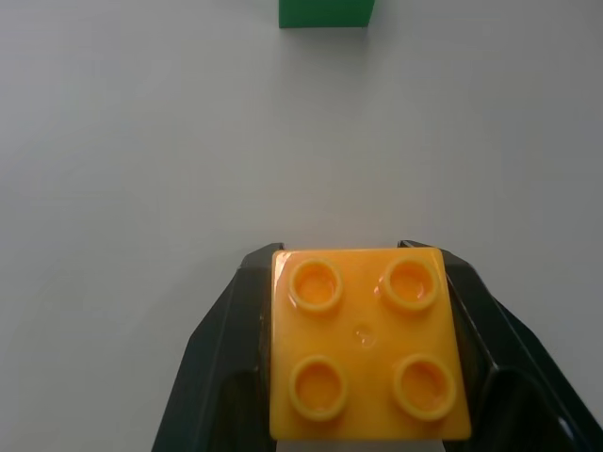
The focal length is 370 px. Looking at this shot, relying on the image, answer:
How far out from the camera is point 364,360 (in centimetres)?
6.5

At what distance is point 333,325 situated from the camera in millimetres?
66

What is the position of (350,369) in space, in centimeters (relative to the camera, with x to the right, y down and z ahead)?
(0.8, 2.5, 6.4)

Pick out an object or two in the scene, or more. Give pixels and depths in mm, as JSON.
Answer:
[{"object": "orange-yellow cube", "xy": [365, 344], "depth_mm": 66}]

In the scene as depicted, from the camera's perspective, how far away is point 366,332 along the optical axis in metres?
0.066

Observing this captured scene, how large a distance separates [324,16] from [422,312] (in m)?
0.109

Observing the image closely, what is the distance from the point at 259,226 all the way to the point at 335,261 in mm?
42

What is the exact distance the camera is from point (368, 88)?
0.124 meters

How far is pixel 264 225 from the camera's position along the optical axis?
0.109 m

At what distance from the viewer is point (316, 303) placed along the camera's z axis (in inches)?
2.67

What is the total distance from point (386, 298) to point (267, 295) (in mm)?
22

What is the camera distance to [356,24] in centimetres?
13.0

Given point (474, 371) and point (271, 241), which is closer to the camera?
point (474, 371)

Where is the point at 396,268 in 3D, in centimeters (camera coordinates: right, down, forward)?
(1.8, 0.8, 6.9)

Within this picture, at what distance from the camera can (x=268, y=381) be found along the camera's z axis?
63mm

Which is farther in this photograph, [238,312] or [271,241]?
[271,241]

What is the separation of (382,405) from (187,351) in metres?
0.034
